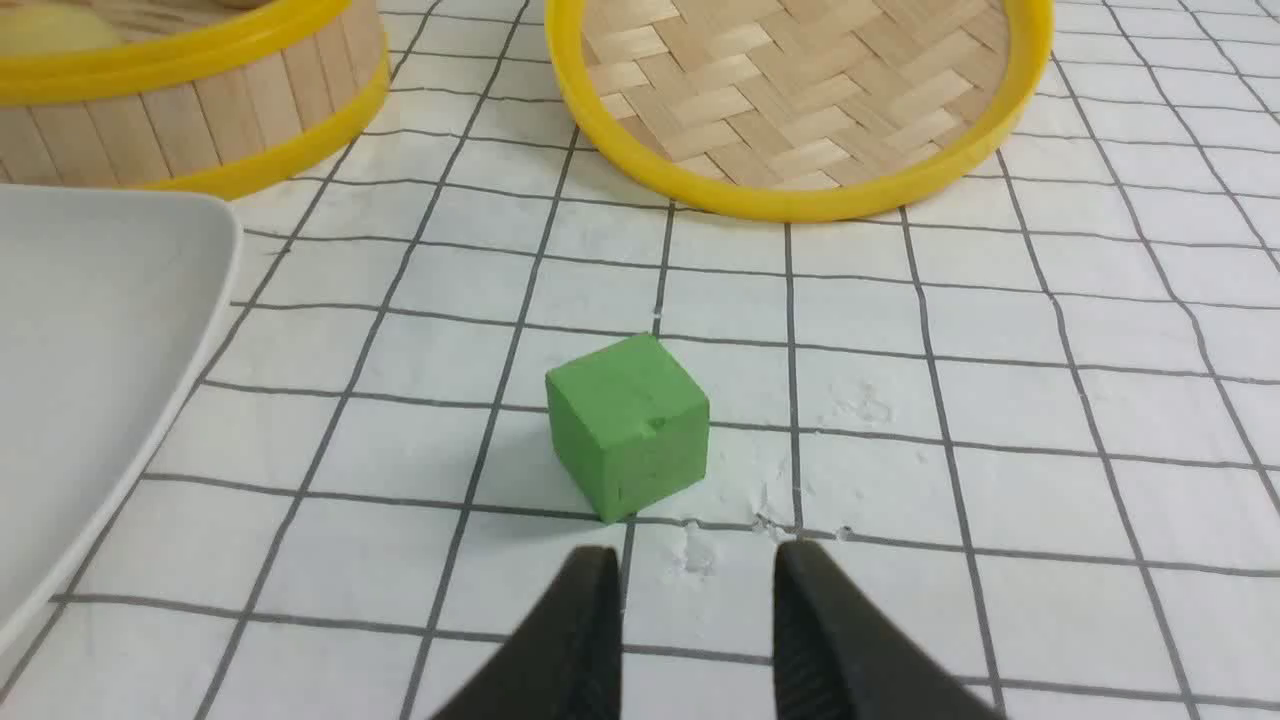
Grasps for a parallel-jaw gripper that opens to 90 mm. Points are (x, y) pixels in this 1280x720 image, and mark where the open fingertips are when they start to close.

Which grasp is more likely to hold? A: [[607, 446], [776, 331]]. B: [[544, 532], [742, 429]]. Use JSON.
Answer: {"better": "B", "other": "finger_hits_object"}

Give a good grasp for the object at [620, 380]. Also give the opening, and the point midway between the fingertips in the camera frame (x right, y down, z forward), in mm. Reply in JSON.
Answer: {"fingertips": [[529, 380], [713, 547]], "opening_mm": 84, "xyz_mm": [-13, 24, 266]}

